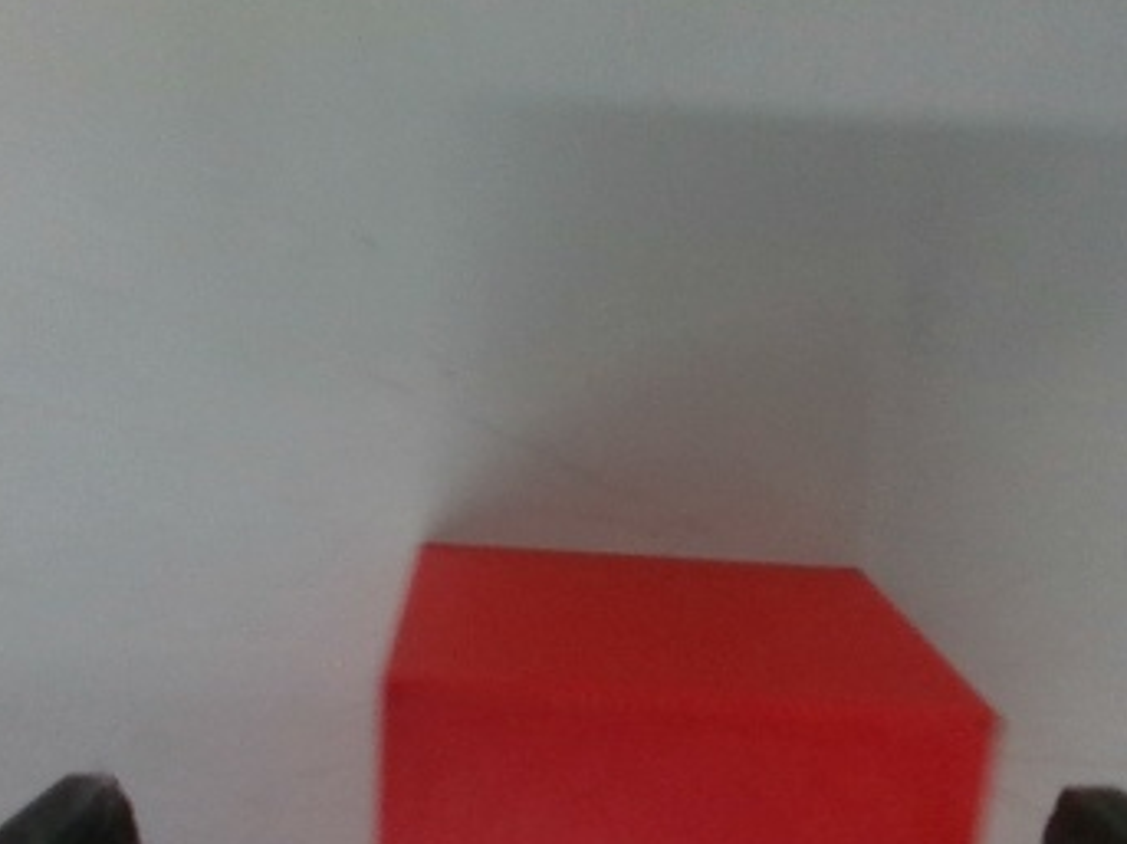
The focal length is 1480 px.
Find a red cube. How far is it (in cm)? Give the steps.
Pixel: (685, 809)
Opposite edges: (380, 813), (977, 833)
Size in pixels = sqrt((977 - 380)^2 + (833 - 813)^2) = 597 px
True size: about 4.9 cm
Distance = focal length * true size / size in pixels = 1480 * 4.9 / 597 = 12.1 cm
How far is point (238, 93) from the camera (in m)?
0.151
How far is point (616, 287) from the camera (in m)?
0.154
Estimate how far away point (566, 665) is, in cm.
12.0
